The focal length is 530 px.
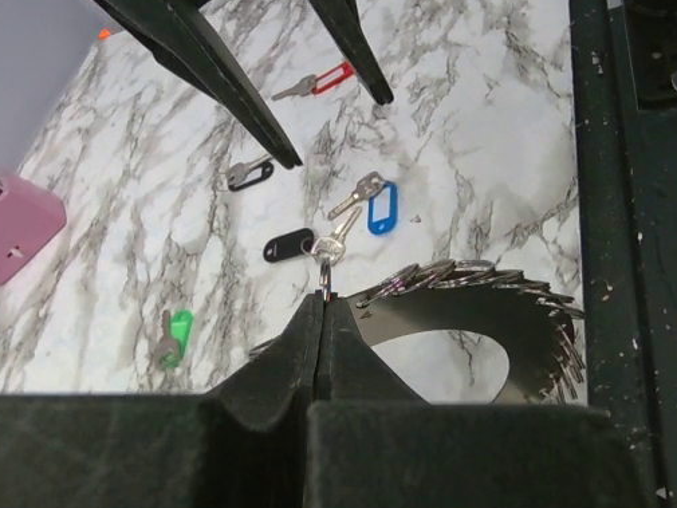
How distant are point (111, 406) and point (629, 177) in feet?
1.165

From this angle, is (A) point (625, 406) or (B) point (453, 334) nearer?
(A) point (625, 406)

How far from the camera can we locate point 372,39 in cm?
51.2

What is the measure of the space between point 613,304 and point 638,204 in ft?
0.223

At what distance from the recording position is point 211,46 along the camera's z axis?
0.139 m

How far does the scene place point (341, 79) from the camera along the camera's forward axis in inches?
19.61

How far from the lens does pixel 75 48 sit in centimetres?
83.3

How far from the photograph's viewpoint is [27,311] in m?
0.537

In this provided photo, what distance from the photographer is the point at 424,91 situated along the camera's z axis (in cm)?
44.1

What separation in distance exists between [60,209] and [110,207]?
3.08 inches

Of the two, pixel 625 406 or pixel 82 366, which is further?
pixel 82 366

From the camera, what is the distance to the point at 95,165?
0.632 meters

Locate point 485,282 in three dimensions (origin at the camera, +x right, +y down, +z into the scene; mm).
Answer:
(46, 9, 164)

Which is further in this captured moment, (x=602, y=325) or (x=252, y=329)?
(x=252, y=329)

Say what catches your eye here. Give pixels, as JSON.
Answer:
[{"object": "keyring", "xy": [480, 319]}]

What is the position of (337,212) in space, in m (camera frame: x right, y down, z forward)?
(-0.001, -0.033, 0.412)

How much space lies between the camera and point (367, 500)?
0.030 metres
